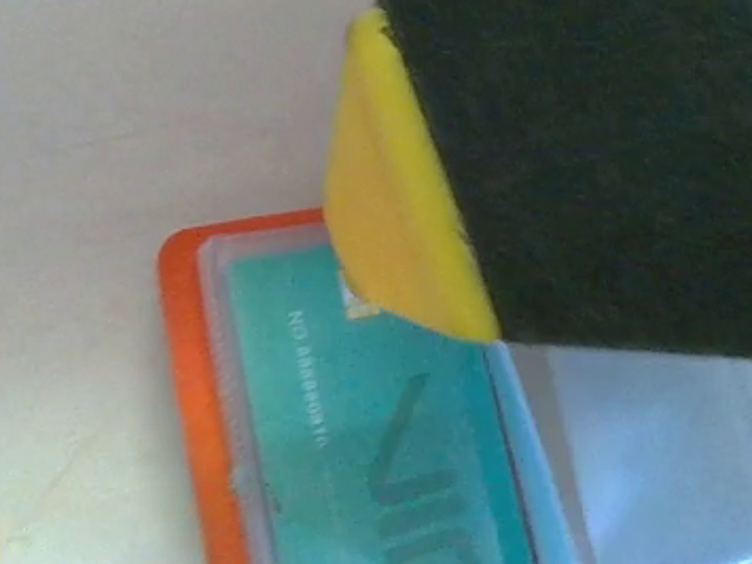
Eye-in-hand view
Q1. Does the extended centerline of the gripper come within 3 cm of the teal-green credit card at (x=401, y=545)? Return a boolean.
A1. False

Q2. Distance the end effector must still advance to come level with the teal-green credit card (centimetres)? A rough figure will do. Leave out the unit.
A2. 5

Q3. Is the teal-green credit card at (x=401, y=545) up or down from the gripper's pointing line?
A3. down

